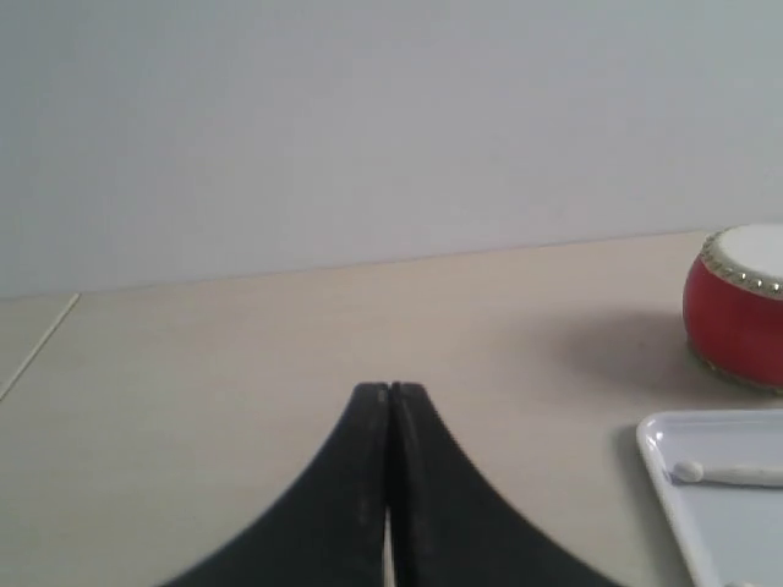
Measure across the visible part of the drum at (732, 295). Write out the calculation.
Actual span ≈ 12.8 cm
Opposite edges: (732, 228), (732, 377)
Span in pixels = 377 - 228 = 149 px
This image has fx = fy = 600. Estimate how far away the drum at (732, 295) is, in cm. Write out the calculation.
Distance = focal length · actual span / span in pixels = 600 · 12.8 / 149 = 51.5 cm
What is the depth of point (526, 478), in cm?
44.3
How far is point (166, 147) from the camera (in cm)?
67.5
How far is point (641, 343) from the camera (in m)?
0.570
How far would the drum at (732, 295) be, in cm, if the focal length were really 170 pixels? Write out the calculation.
Distance = focal length · actual span / span in pixels = 170 · 12.8 / 149 = 14.6 cm
